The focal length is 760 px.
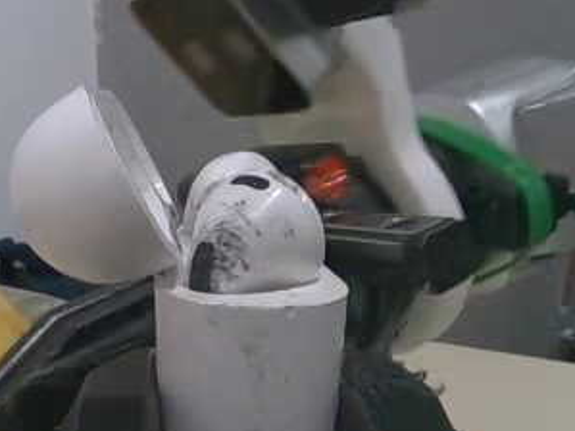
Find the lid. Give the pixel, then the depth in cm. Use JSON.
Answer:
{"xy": [75, 185], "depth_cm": 8.3}

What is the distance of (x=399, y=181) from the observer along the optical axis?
182mm

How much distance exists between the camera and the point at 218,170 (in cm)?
8.8

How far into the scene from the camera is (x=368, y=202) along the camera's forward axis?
18.3 cm

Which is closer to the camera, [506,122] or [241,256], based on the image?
[241,256]

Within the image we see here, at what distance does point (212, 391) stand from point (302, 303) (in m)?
0.013

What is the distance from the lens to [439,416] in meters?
0.076

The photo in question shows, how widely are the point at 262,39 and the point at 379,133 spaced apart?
0.132 ft

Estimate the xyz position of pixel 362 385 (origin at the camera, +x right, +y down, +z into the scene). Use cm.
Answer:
(0.8, 1.8, 8.1)

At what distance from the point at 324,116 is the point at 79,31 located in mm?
785

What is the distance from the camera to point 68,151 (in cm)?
8.3

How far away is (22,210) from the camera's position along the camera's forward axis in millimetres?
85

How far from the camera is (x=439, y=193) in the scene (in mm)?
185

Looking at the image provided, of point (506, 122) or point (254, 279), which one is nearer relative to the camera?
point (254, 279)

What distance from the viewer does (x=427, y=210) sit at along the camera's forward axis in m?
0.183

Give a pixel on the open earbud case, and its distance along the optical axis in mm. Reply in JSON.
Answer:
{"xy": [250, 414], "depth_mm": 77}

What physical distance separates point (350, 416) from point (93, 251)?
0.112 feet

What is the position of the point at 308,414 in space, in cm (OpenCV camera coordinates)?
(0.2, 2.1, 7.9)
